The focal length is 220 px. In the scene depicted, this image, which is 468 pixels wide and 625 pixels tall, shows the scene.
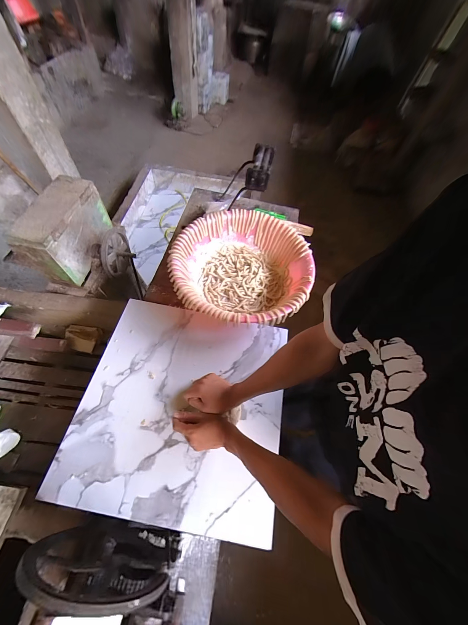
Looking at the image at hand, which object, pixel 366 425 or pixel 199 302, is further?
pixel 199 302

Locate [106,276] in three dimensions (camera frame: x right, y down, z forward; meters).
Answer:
(-0.547, -0.154, 0.962)

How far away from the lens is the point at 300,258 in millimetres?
725

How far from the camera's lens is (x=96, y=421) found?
53.7cm

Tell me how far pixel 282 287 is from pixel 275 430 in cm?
42.4

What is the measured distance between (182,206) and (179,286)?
77.90 inches

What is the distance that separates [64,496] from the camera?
1.538 ft

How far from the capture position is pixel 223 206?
76.5 centimetres

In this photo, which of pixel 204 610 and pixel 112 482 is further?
pixel 204 610

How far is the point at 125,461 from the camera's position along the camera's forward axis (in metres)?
0.50

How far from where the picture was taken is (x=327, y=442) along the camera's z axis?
53.3cm

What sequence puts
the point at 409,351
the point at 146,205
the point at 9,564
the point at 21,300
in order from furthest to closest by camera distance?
the point at 146,205, the point at 21,300, the point at 9,564, the point at 409,351

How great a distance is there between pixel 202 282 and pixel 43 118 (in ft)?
4.80

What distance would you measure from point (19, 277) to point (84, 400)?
131.8 cm

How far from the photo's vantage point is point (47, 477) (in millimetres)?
481

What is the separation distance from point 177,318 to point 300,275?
0.40m

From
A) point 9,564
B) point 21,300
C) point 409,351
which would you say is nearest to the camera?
point 409,351

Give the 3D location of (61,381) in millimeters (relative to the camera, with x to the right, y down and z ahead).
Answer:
(-719, 287, 937)

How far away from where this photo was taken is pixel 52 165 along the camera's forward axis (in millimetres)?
1393

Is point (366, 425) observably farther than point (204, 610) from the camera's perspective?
No

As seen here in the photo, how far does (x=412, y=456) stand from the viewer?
0.694 ft

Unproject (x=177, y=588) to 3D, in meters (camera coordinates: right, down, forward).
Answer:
(-0.107, 0.526, 0.429)

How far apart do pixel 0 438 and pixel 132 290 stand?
68.8 centimetres
